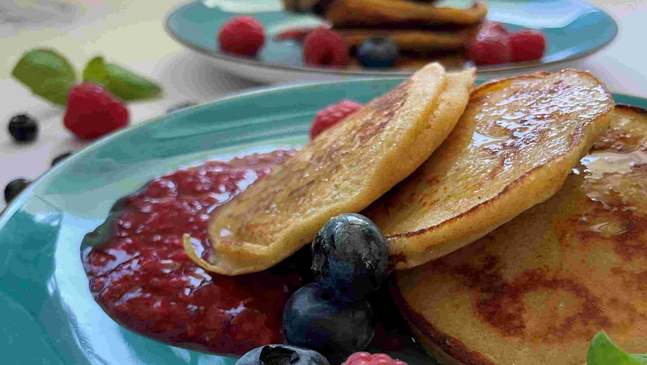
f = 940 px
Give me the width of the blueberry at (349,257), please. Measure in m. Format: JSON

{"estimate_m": 0.017}

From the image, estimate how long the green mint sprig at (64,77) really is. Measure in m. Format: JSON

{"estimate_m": 0.049}

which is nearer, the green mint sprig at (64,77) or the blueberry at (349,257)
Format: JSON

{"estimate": "blueberry"}

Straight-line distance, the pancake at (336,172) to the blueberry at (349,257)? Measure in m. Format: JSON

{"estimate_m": 0.024}

